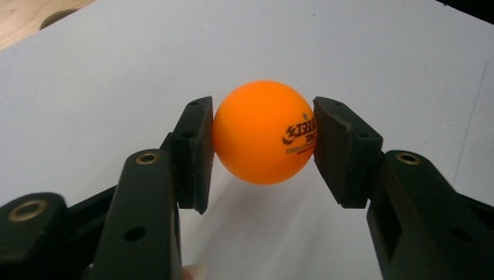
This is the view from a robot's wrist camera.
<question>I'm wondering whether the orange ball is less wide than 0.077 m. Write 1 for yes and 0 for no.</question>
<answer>1</answer>
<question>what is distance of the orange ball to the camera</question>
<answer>approximately 0.089 m</answer>
